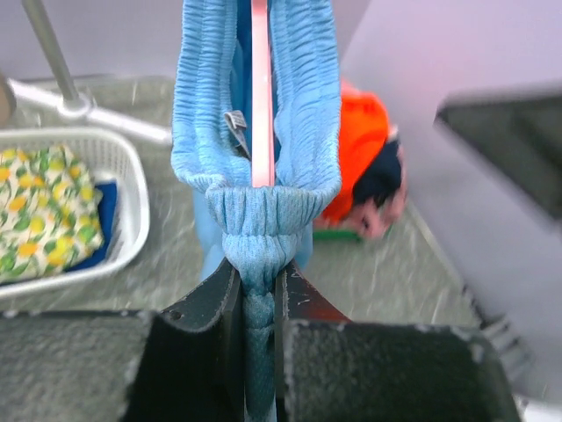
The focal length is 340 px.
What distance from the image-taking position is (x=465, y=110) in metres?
0.17

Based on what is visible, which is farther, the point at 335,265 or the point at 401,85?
the point at 401,85

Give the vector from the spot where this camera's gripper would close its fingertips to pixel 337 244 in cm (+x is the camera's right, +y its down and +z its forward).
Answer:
(11.6, 4.3, 50.8)

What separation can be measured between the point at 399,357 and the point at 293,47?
0.14 meters

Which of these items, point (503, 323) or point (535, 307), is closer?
point (535, 307)

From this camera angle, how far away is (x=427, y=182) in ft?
2.50

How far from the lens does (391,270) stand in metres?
0.66

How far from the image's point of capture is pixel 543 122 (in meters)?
0.15

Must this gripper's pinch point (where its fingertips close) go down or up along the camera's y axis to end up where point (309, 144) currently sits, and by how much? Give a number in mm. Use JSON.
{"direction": "up", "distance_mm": 45}

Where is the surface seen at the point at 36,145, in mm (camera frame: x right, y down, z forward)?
(-366, -102, 511)

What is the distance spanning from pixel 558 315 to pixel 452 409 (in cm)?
74.7

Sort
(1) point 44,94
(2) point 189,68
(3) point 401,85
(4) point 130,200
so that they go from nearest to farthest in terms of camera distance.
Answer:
1. (2) point 189,68
2. (4) point 130,200
3. (1) point 44,94
4. (3) point 401,85

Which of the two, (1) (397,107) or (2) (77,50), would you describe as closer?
(2) (77,50)

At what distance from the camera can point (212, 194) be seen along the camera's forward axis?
107 millimetres

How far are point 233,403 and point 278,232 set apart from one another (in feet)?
0.17

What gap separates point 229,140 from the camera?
0.494ft

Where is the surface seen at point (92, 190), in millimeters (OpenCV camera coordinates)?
(-286, -35, 522)

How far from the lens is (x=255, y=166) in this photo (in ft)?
0.42

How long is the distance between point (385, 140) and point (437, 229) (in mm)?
307

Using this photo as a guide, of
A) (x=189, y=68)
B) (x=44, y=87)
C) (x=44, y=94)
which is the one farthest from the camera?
(x=44, y=87)

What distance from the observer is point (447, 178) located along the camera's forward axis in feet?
2.35

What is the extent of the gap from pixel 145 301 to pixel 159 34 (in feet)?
1.66

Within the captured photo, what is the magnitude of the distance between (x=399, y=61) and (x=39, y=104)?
0.72 m

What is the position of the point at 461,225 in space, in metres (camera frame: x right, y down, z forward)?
(0.379, 0.026, 0.713)

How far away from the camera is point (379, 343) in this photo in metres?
0.03

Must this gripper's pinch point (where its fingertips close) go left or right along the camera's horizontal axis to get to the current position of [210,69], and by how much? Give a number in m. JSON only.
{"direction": "left", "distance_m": 0.025}

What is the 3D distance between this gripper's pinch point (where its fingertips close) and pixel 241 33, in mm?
102
